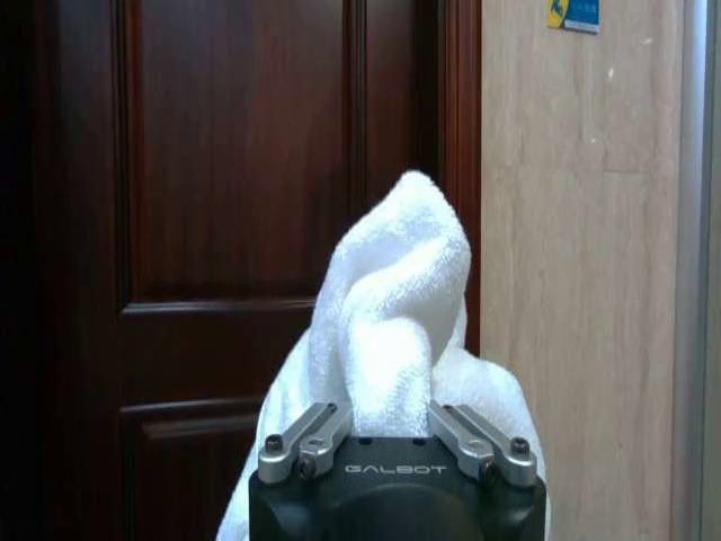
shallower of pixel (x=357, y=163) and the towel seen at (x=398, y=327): The towel seen at (x=398, y=327).
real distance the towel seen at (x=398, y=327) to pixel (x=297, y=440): 0.062 m.
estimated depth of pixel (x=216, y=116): 0.641 m.
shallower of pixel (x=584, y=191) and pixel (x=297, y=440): Pixel (x=297, y=440).
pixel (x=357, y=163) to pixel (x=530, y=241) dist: 0.348 m.
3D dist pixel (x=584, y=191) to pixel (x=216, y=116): 0.708 m.
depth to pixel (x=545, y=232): 0.705 m.
